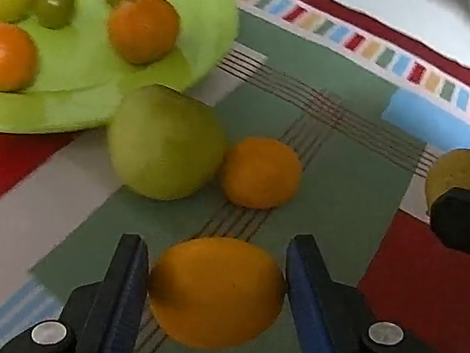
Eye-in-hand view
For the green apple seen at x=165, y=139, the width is 4.7 cm.
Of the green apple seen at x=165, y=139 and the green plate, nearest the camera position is the green apple.
